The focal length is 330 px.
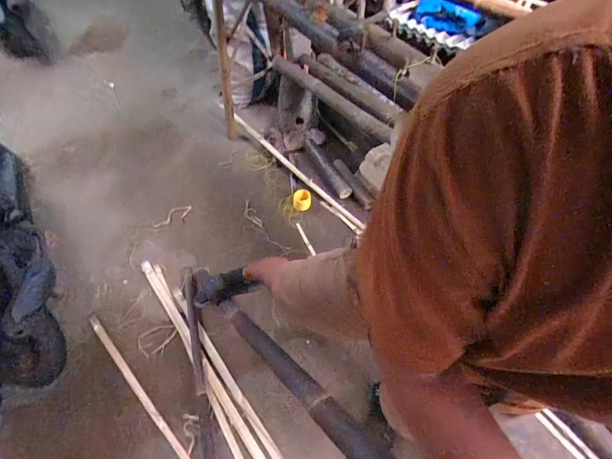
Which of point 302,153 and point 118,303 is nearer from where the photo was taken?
point 118,303

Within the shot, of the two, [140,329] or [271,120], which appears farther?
[271,120]

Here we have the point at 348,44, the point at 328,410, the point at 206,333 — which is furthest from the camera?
the point at 206,333

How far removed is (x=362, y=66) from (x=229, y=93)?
4.990ft

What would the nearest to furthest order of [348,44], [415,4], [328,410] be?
1. [328,410]
2. [348,44]
3. [415,4]

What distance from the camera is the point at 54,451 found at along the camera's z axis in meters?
1.166

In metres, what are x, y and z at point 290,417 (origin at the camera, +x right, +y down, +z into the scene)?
(-0.062, 0.741, 1.299)

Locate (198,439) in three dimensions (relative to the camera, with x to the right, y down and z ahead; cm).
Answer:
(-40.3, 78.9, 123.2)

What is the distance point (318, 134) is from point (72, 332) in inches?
69.72

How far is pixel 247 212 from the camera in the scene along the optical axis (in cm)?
189.4

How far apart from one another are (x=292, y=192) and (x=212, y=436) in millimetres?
1246

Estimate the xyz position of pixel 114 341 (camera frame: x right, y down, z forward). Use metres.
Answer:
(-0.819, 0.477, 1.407)

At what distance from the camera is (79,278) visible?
148.4 cm

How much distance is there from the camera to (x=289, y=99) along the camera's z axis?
209.8 centimetres

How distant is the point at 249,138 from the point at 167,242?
2.935ft

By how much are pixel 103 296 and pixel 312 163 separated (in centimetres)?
151.0

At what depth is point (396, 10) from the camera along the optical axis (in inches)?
92.50

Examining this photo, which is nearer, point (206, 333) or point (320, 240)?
point (206, 333)

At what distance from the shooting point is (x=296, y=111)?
2.244 metres

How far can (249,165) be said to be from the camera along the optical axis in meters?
2.066

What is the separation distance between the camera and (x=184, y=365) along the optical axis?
1.416m

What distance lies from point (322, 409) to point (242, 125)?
1980 millimetres

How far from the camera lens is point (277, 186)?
200.5 centimetres
